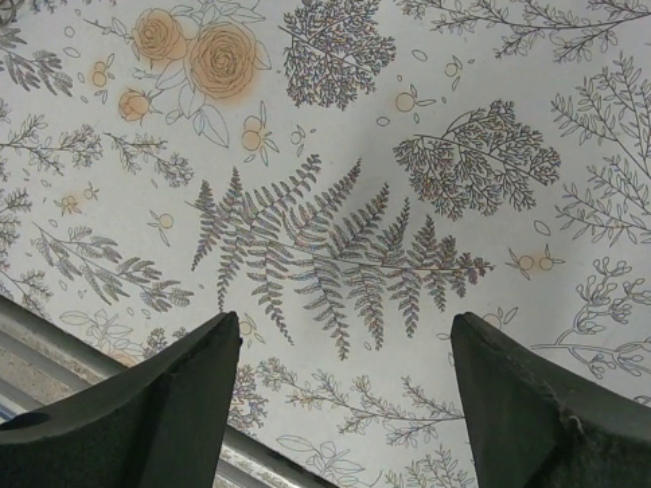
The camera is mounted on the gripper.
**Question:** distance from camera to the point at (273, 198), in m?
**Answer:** 0.276 m.

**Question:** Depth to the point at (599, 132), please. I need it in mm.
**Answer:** 230 mm.

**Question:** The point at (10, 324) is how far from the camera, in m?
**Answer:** 0.331 m.

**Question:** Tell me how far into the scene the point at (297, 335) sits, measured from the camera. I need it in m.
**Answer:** 0.278 m.

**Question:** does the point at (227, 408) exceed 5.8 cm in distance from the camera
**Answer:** Yes.

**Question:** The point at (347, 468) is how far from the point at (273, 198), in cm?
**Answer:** 14.8 cm.

